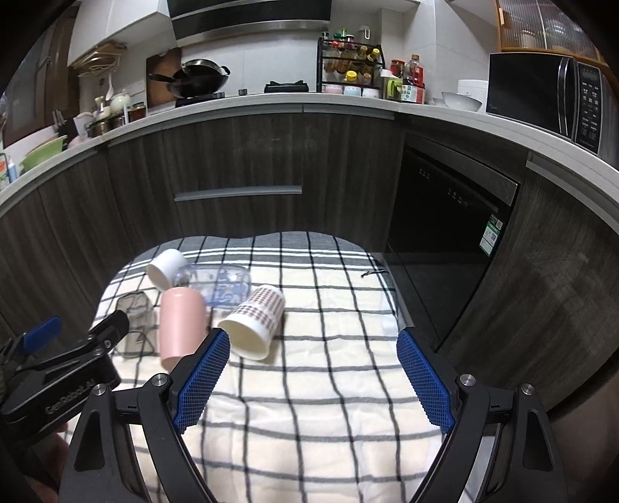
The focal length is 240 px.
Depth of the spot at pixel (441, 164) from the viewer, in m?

That's 0.583 metres.

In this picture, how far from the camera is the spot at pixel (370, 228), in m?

Roughly 1.093 metres.

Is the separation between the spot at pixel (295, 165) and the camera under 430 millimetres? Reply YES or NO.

NO

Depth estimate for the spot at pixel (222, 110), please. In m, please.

The spot at pixel (222, 110) sits about 0.729 metres away.

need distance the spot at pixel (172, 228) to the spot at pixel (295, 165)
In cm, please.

Looks like 67.6 centimetres.

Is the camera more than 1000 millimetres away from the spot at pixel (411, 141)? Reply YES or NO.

NO

